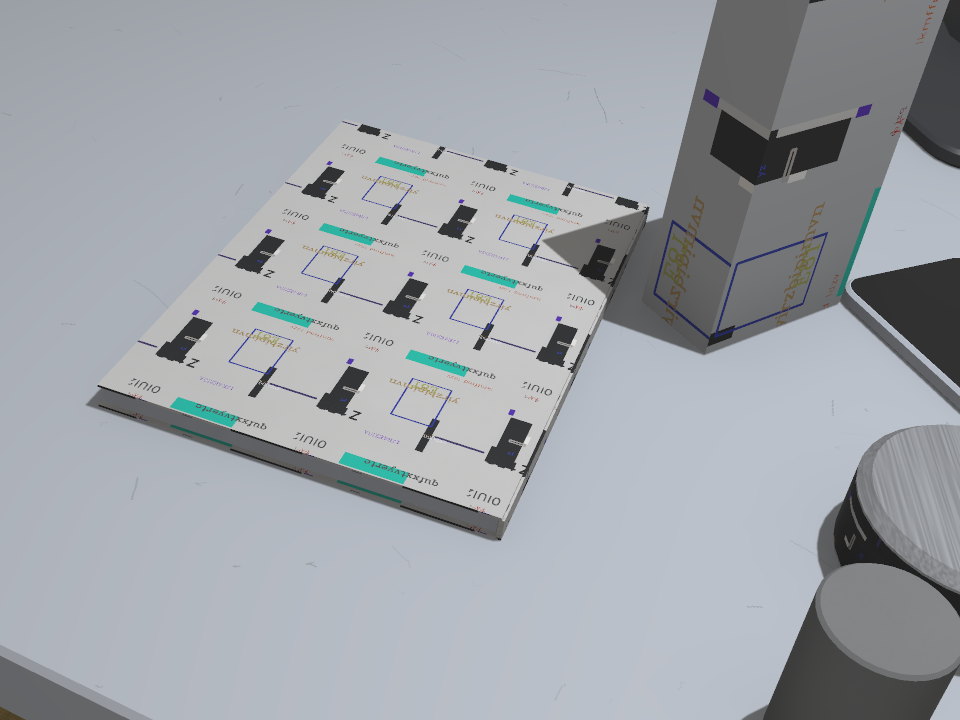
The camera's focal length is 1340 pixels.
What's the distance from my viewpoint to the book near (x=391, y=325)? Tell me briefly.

The book near (x=391, y=325) lies at roughly 51.8 cm from the camera.

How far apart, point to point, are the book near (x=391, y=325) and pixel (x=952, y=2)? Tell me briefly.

The vector from the book near (x=391, y=325) to pixel (x=952, y=2) has a length of 52.4 cm.

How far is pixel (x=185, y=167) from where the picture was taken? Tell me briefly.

Looking through the camera, pixel (x=185, y=167) is about 60.6 cm away.

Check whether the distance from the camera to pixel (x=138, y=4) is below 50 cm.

No

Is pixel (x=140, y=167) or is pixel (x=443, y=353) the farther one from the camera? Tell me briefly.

Of pixel (x=140, y=167) and pixel (x=443, y=353), the one with the larger depth is pixel (x=140, y=167).

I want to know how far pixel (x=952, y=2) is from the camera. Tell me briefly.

In this image, the depth of pixel (x=952, y=2) is roughly 85.8 cm.

